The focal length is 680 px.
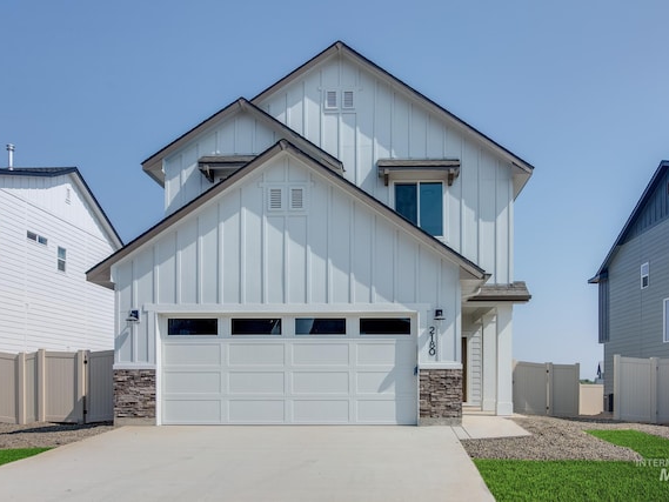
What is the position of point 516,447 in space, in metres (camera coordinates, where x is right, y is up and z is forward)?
(2.93, -3.16, 10.89)

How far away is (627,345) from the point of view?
27.1 meters

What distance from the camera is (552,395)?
19266 mm

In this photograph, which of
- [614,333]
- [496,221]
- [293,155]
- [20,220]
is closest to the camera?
[293,155]

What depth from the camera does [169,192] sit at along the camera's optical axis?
17.5 meters

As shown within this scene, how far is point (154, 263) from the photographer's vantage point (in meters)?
13.8

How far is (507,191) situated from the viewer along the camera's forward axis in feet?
55.4

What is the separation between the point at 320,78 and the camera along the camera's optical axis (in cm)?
1765

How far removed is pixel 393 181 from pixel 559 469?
938 centimetres

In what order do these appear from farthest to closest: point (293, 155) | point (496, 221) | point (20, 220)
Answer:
point (20, 220) > point (496, 221) > point (293, 155)

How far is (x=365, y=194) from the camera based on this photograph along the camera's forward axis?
43.9ft

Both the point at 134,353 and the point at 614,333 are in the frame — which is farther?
the point at 614,333

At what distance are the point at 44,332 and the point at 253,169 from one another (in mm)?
13008

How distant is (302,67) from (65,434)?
402 inches

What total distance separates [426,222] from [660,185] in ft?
37.3

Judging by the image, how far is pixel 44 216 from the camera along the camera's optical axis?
23072mm

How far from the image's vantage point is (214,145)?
17.5 m

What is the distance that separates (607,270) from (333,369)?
819 inches

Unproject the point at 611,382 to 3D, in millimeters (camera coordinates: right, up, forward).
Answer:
(10933, -5187, 26602)

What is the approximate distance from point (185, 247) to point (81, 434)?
406 centimetres

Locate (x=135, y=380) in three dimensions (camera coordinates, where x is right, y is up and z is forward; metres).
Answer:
(-3.98, -2.59, 13.70)

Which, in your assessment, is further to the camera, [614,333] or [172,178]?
[614,333]

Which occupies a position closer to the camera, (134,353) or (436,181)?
(134,353)
